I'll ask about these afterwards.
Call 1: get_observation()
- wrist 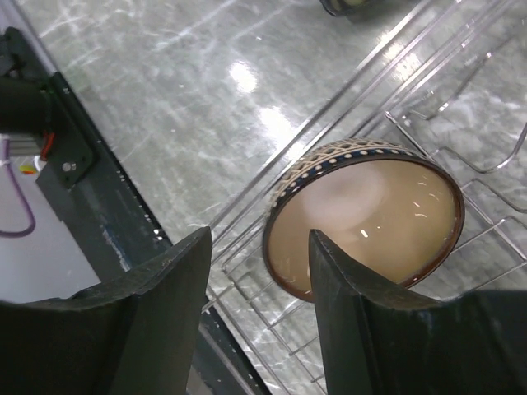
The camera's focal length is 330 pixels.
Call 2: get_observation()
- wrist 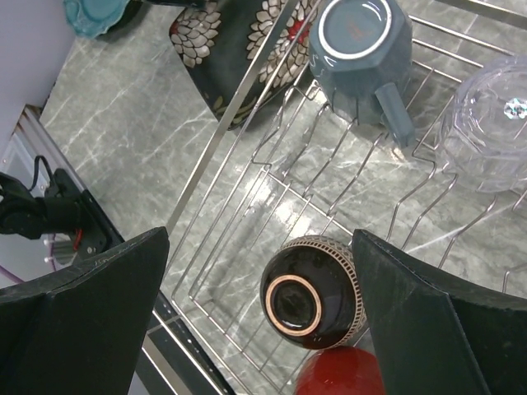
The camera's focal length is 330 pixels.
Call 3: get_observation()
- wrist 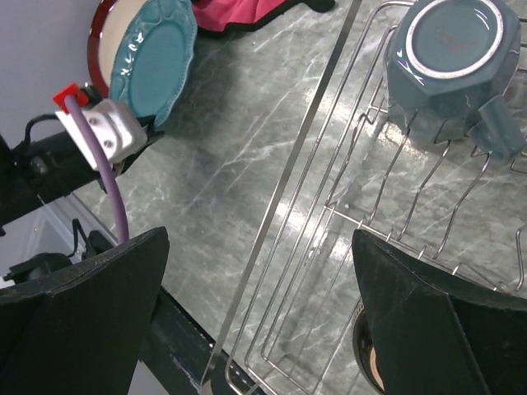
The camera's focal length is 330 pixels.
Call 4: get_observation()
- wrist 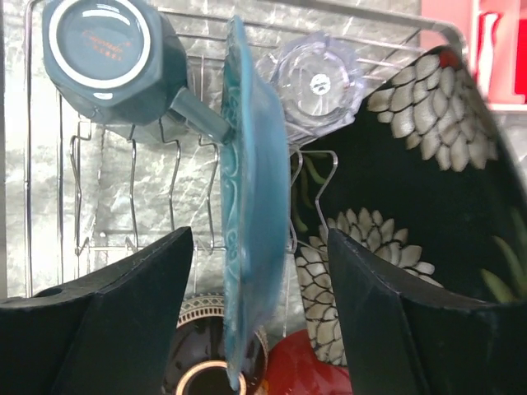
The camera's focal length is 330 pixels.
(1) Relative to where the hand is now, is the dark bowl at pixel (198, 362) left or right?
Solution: left
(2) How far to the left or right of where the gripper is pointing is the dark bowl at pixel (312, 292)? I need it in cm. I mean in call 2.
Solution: 4.1 right
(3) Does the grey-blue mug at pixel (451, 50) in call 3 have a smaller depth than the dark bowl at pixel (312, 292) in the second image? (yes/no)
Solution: yes
